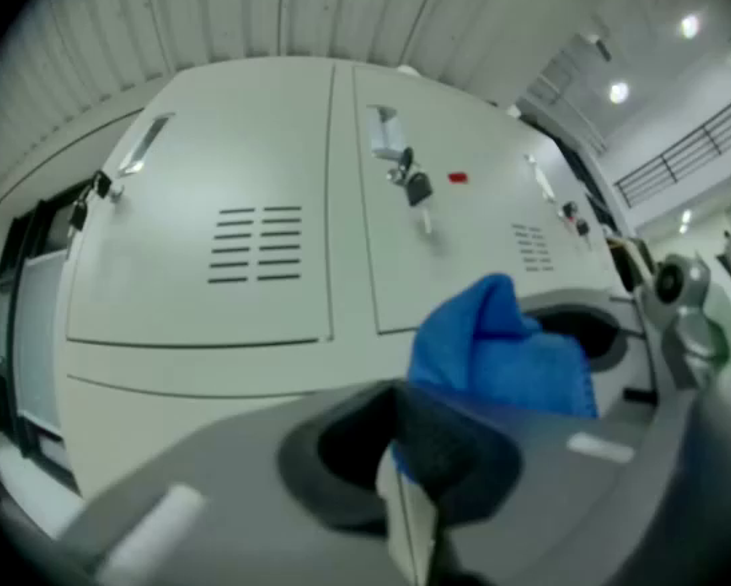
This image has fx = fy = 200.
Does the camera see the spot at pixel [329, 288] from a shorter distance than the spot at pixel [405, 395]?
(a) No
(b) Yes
a
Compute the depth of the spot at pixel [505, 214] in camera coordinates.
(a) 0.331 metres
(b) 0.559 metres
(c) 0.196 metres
c
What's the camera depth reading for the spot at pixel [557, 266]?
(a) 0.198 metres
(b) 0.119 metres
a
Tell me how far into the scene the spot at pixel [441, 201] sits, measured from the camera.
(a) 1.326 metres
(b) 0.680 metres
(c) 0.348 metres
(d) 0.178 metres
d
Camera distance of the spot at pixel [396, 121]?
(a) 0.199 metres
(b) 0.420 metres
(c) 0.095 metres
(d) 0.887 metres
a
